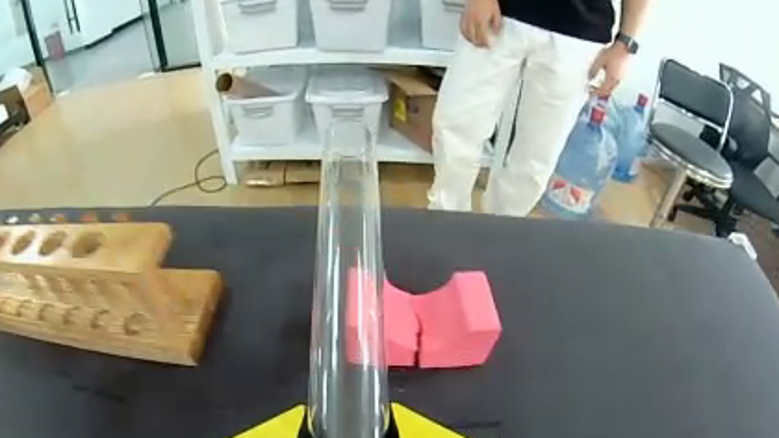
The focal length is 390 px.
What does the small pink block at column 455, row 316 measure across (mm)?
44 millimeters

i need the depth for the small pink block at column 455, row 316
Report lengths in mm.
207 millimeters

